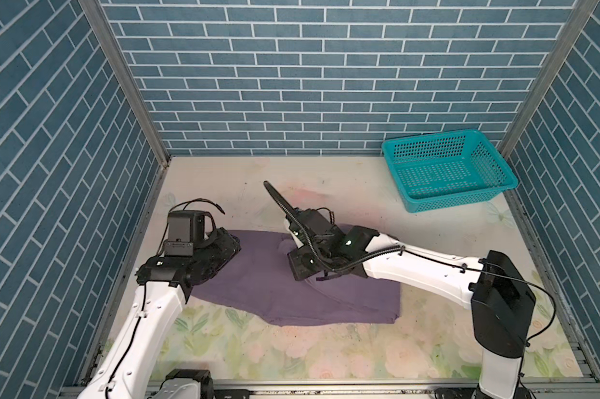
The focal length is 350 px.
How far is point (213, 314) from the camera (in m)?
0.887
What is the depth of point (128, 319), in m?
0.487
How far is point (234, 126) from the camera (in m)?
1.174
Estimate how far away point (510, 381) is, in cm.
58.8
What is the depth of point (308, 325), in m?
0.859
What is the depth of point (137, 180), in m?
1.111
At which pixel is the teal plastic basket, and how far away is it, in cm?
(434, 171), 119.9 cm
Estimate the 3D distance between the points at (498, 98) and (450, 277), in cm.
80.0
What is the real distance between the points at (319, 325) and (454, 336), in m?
0.328
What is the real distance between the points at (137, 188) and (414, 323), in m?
0.900
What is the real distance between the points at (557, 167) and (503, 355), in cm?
69.9
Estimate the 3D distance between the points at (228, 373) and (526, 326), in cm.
62.2
